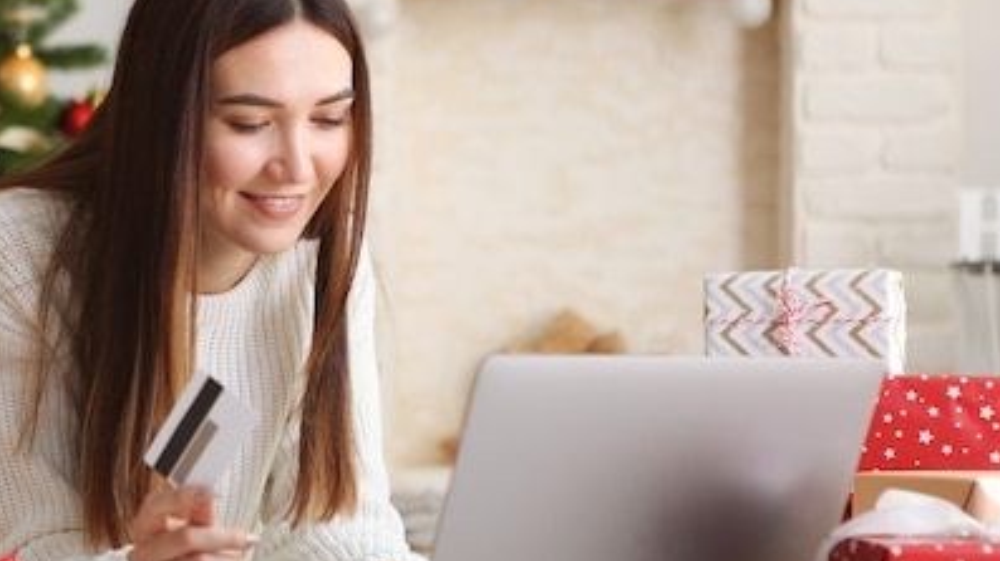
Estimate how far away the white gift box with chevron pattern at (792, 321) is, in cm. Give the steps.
Opposite edges: (702, 321), (906, 321)
Actual size ≈ 19.7 cm
Apparent size = 906 - 702 = 204 px
Focal length ≈ 2340 px
Depth = focal length × actual size / apparent size = 2340 × 19.7 / 204 = 226.0 cm
